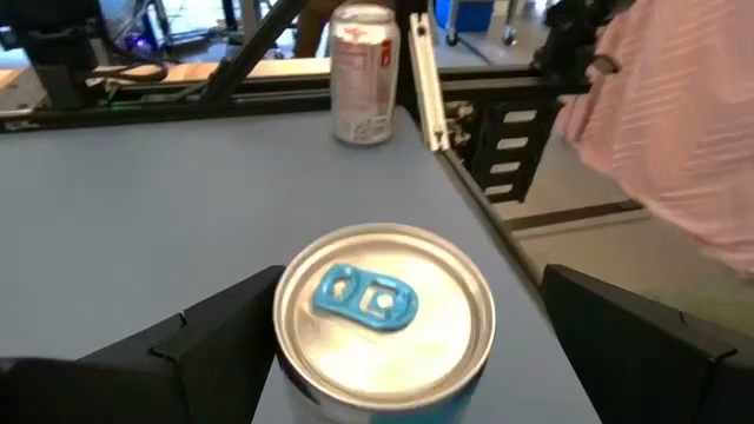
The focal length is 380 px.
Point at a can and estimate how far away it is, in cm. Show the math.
Pixel: (383, 316)
Edges: (275, 323), (494, 323)
Size in the image = 494 - 275 = 219 px
Actual size ≈ 5.0 cm
Distance from the camera = focal length * actual size / size in the image = 380 * 5.0 / 219 = 8.7 cm
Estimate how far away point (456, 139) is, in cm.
54.4
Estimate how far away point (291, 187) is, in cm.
34.2
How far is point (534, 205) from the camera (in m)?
1.779
